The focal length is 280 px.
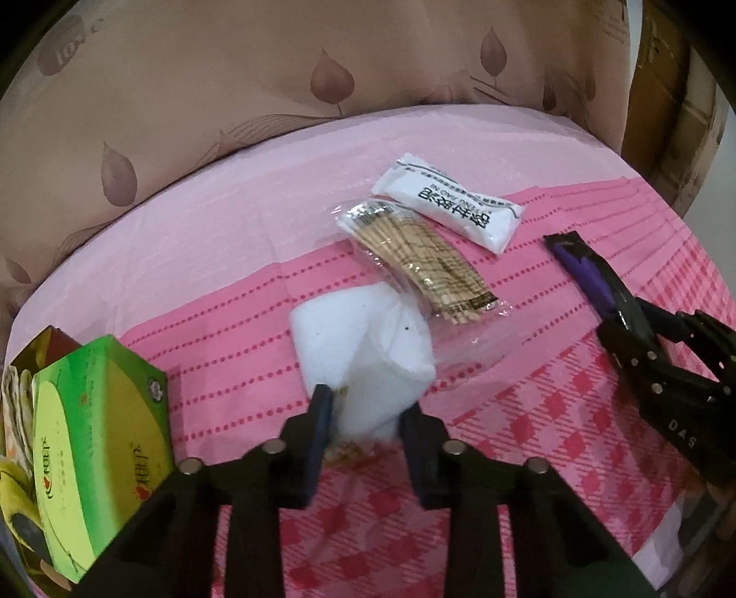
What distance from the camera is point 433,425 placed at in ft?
0.293

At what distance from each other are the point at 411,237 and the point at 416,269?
22 millimetres

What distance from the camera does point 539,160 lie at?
0.789ft

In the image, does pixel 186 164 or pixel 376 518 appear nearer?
pixel 376 518

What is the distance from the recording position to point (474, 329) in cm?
14.7

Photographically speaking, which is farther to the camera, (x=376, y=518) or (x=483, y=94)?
(x=483, y=94)

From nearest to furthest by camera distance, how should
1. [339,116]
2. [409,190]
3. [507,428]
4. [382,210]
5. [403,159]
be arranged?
[507,428] → [382,210] → [409,190] → [403,159] → [339,116]

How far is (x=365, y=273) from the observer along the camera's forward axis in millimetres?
172

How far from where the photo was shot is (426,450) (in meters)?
0.078

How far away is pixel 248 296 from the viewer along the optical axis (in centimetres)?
16.9

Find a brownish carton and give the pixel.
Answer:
[51, 343]

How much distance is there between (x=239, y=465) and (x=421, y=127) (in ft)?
1.140

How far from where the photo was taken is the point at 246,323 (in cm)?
16.0

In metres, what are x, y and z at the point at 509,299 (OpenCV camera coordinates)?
(0.089, -0.010, 0.156)

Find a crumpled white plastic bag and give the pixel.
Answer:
(364, 354)

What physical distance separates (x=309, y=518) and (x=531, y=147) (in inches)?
16.05

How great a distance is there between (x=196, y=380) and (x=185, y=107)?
0.283 meters

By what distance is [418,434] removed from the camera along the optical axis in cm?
8.5

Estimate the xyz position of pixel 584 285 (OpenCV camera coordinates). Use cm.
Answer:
(15.5, -2.1, 15.2)
